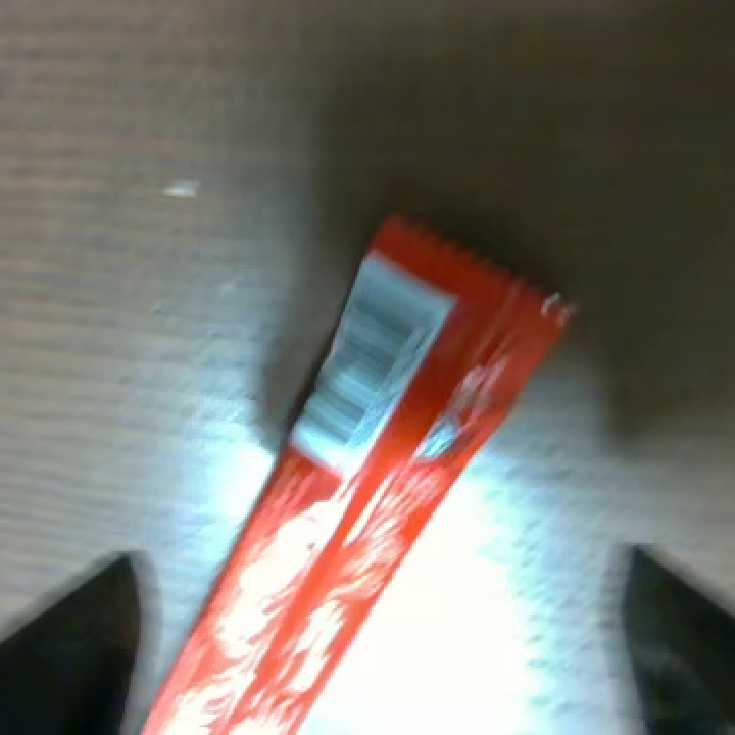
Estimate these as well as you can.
The packet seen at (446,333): lateral and vertical shift needed to align the TCP (millimeters)?
=> 11 millimetres right, then 35 millimetres up
I want to know how far the packet is from the camera. Use millimeters.
=> about 96 millimetres
